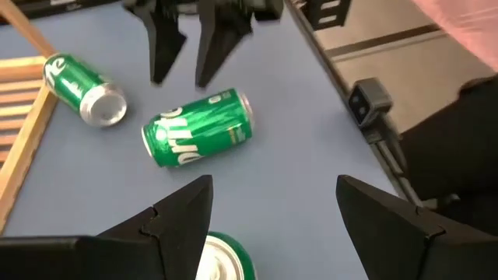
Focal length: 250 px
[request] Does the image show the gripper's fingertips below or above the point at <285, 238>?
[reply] Above
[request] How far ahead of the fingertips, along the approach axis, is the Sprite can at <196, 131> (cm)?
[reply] 16.7 centimeters
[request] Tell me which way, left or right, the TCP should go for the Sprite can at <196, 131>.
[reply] Left
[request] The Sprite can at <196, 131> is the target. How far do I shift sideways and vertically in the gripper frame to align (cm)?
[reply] Left 7.1 centimeters, down 2.7 centimeters
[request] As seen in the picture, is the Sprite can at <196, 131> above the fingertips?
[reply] Yes
